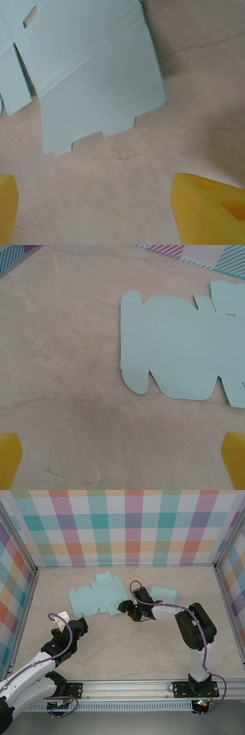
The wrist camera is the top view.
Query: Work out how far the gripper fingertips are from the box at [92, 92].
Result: 0.048m
